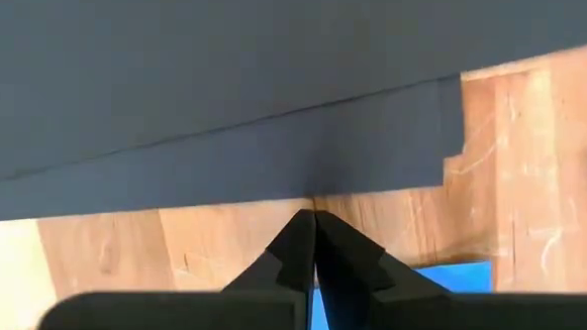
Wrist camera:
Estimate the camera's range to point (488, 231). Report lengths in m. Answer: 0.105 m
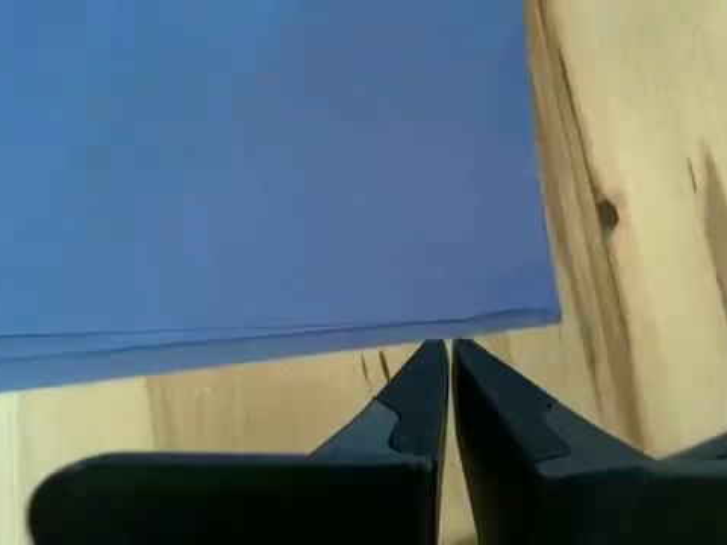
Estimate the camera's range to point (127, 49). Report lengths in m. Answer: 0.148 m
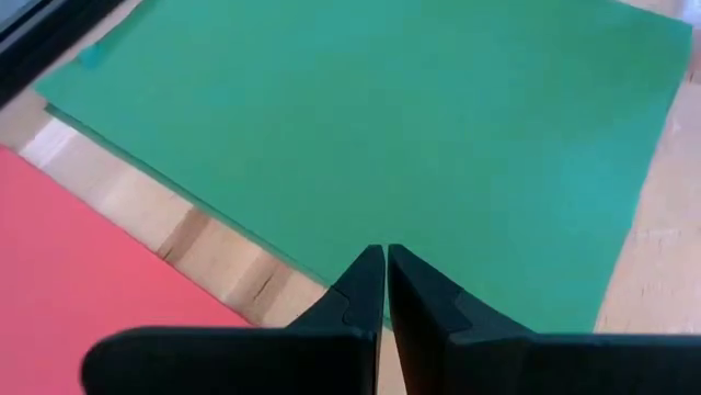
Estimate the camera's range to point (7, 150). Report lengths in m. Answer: 0.200 m
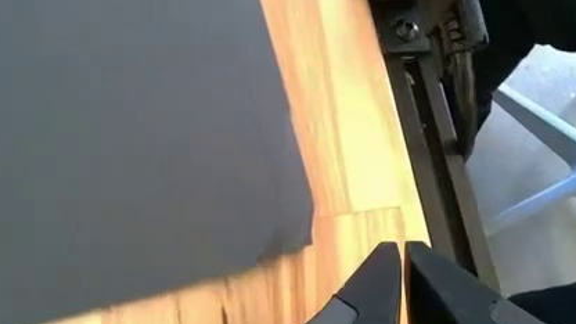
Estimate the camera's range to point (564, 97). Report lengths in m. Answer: 0.941 m
